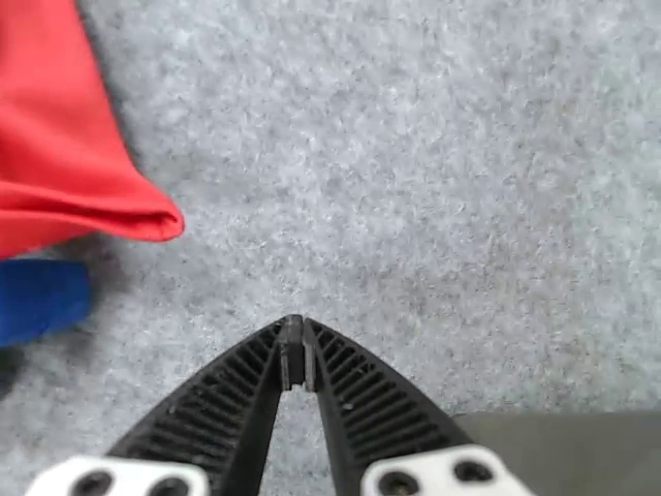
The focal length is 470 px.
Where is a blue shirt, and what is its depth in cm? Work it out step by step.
Pixel: (36, 301)
Edges: (45, 259), (45, 333)
Size in the image = 333 - 259 = 74 px
Physical size ≈ 2.0 cm
Distance from the camera = focal length · physical size / size in the image = 470 · 2.0 / 74 = 12.7 cm
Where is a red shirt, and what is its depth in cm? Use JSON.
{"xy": [62, 155], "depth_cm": 13.9}
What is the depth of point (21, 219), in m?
0.10
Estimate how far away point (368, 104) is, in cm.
15.7
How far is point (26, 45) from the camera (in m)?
0.14
